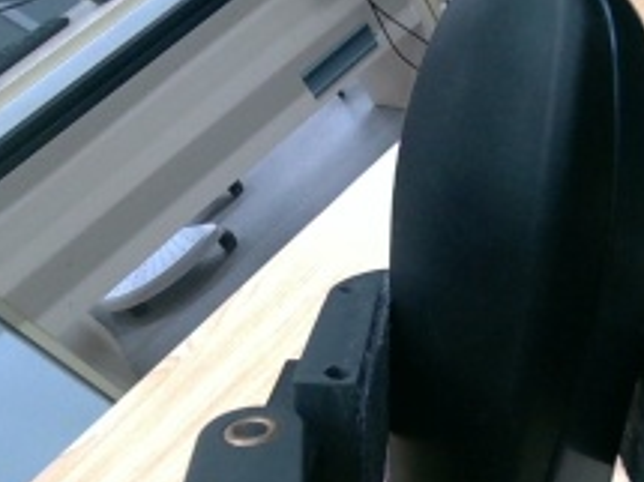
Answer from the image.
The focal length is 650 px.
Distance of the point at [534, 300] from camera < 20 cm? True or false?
True.

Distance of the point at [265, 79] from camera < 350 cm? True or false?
True.

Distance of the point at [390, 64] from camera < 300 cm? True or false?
True.

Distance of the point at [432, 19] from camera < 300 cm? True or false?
True.

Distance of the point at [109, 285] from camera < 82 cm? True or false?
False.

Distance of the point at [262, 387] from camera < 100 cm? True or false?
True.

